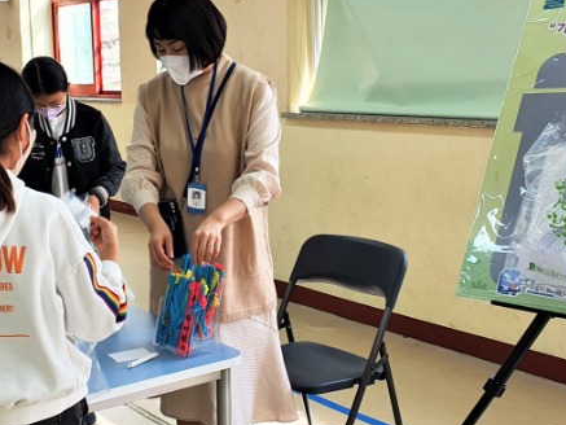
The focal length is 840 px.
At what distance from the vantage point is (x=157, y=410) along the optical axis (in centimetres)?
328

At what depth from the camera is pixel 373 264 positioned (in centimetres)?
273

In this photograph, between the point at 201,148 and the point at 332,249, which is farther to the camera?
the point at 332,249

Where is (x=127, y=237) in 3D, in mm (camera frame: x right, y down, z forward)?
(-1248, 203, 6686)

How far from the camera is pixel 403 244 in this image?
13.9 feet

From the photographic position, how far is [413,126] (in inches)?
162

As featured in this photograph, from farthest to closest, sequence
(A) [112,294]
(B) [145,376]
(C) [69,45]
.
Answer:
(C) [69,45] → (B) [145,376] → (A) [112,294]

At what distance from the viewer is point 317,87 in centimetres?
475

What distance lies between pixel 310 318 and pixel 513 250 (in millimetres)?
2677

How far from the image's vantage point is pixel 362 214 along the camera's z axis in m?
4.44

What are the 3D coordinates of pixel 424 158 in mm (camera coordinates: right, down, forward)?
(675, -260, 4079)

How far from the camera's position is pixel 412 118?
4.10m

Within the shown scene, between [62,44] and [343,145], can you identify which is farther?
[62,44]

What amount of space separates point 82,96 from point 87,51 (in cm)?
51

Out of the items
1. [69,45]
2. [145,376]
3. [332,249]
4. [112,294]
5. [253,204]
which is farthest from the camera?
[69,45]

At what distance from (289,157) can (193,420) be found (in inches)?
105

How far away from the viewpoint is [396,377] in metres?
3.72

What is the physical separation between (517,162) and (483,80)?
189 centimetres

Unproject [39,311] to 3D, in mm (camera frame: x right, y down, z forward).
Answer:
(-425, 173, 1447)

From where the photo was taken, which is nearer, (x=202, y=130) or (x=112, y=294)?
(x=112, y=294)

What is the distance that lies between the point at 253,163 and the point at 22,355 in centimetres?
93

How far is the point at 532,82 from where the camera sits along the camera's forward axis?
2090 mm

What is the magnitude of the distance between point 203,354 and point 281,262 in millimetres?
3037
